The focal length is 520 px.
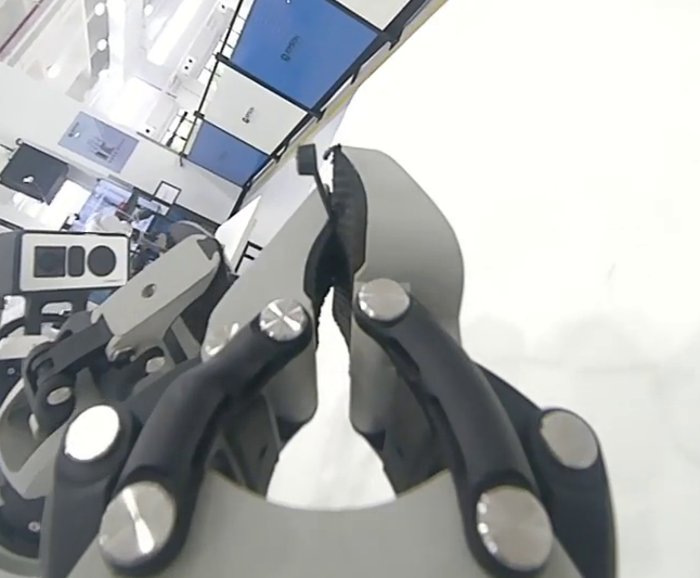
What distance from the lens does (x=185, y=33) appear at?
568.0 centimetres

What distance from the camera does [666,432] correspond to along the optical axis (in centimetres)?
17.2

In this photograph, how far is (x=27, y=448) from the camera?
205 mm

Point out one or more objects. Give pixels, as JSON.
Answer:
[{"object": "tie", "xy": [307, 161]}]

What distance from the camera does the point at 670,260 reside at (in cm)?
18.8

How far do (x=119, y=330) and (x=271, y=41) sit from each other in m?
4.044

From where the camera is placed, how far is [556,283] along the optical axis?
23.6 cm

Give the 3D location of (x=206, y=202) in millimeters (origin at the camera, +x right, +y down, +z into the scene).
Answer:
(-1747, -1129, 5959)

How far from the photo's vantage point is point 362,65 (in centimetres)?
359.0

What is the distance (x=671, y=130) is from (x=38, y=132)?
625.8cm

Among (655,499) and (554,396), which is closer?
(655,499)

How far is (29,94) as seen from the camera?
4.944 metres

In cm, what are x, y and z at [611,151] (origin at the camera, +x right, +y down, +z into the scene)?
(12.9, -6.9, 23.1)

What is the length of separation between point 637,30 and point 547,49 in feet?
0.246

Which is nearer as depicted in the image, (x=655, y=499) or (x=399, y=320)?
(x=399, y=320)

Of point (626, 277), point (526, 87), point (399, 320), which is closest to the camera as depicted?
point (399, 320)

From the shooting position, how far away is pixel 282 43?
362.9 centimetres

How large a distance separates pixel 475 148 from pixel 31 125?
6123mm
